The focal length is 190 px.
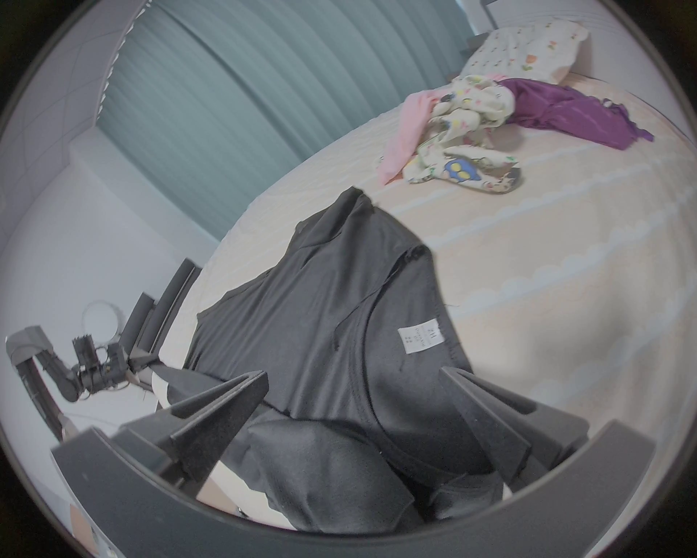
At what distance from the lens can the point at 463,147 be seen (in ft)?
0.59

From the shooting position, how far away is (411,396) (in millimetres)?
112

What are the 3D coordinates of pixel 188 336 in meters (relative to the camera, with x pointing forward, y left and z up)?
(0.472, 0.508, -0.182)

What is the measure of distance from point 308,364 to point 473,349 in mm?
140

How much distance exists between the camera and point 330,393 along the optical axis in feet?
0.47

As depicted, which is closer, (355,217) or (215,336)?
(355,217)

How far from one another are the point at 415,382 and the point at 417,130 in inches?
11.93

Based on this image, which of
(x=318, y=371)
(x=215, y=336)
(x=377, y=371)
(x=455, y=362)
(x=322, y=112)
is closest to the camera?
(x=455, y=362)

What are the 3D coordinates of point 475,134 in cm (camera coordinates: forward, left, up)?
(17.9, -16.9, 19.1)

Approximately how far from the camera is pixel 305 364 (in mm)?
172

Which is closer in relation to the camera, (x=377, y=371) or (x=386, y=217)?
(x=377, y=371)

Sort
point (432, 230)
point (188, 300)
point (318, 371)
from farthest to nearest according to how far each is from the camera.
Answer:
point (188, 300) > point (432, 230) > point (318, 371)

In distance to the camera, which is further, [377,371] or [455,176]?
[455,176]

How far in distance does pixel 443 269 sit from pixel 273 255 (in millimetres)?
342

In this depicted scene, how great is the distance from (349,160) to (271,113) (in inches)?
47.55

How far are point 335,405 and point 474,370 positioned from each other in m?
0.10

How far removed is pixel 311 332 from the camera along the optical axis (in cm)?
19.0

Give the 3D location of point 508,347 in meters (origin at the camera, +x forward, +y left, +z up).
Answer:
(0.096, -0.105, -0.044)

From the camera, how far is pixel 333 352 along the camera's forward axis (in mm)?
165

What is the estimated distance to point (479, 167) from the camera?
172 millimetres

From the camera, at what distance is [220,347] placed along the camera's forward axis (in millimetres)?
293

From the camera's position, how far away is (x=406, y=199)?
0.24 metres

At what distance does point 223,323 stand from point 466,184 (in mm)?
469
